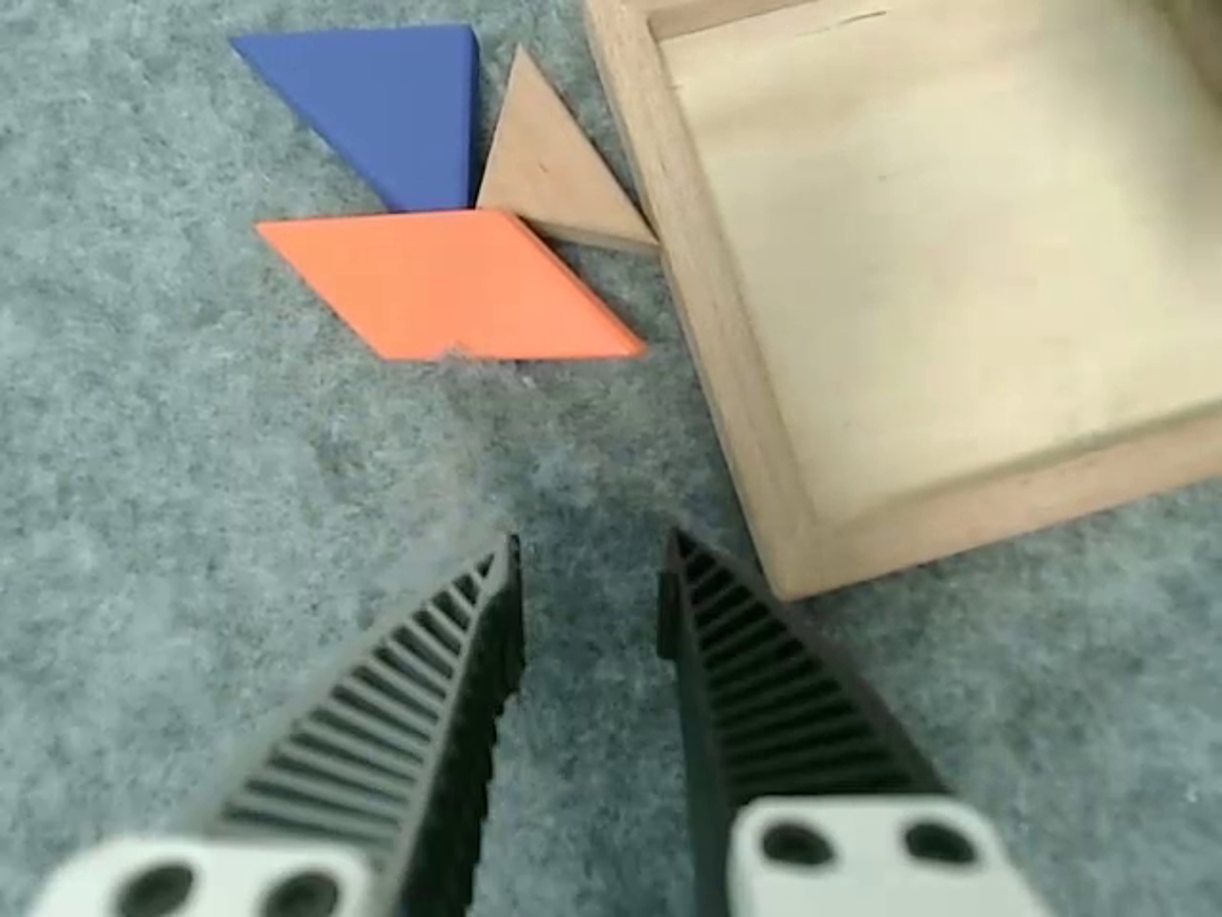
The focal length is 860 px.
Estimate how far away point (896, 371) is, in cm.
14.3
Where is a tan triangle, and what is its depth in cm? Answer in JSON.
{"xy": [548, 176], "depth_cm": 15.1}
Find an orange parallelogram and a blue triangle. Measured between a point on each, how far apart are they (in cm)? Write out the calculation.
Orange parallelogram: pixel (455, 281), depth ≈ 14.5 cm
Blue triangle: pixel (388, 96), depth ≈ 15.4 cm
Gap in the image plane ≈ 3.7 cm
Depth gap = 15.4 - 14.5 = 0.9 cm
Straight-line distance = √(gap in the image plane² + depth gap²) = √(3.7² + 0.9²) = 3.8 cm
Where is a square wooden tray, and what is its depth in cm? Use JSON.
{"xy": [936, 214], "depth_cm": 15.2}
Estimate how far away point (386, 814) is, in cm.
8.1
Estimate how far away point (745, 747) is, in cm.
8.8
